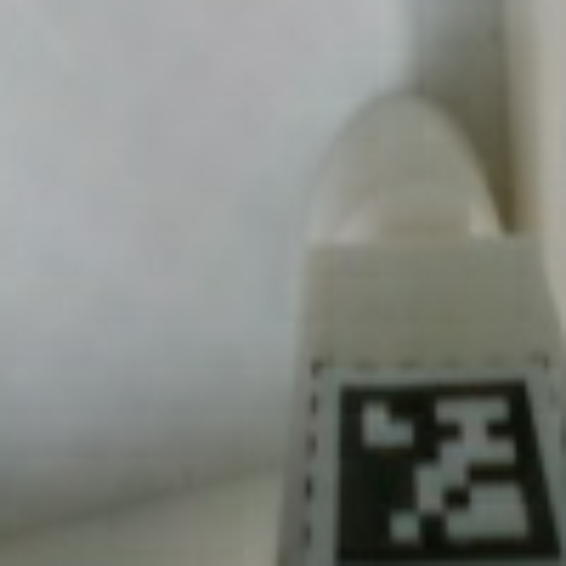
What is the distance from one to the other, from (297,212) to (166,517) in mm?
39

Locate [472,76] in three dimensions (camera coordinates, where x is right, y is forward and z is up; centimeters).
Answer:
(3.2, 14.7, 1.9)

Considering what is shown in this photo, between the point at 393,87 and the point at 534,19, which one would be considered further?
the point at 393,87

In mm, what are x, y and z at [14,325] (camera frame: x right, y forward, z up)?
(-46, 160, -4)

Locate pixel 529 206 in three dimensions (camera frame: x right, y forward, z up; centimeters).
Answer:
(3.7, 13.3, 0.7)

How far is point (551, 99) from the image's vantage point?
0.12m

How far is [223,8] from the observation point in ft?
0.48

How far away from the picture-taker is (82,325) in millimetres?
160

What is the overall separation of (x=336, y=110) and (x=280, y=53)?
0.01 m

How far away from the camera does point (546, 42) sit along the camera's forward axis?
12.0 cm

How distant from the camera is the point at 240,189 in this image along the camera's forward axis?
0.15 metres

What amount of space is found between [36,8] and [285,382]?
5.3 cm

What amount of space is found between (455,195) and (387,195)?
10 mm

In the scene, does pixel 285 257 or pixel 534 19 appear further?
pixel 285 257

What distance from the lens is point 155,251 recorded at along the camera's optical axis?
156mm

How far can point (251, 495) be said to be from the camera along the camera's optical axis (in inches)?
6.31

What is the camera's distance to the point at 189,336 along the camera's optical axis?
159 mm

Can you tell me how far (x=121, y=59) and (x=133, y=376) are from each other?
32 millimetres

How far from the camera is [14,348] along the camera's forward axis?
161 millimetres
